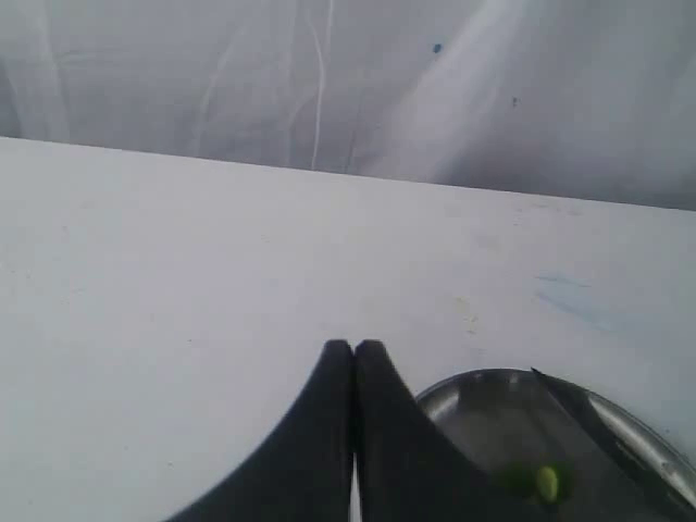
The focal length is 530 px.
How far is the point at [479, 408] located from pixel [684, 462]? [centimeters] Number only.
15.0
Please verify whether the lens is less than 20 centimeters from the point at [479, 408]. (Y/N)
N.
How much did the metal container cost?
Can't tell from the photo.
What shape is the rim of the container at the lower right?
Its visible rim is curved and looks round.
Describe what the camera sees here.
A mostly empty white table stands in front of a pale, wrinkled sheet or curtain. At the lower right is a dark grey metal pan or bowl with a small green item inside and a dark, flat-sided object at its right side. The black tips of a gripper point up from the bottom edge.
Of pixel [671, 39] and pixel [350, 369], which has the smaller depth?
pixel [350, 369]
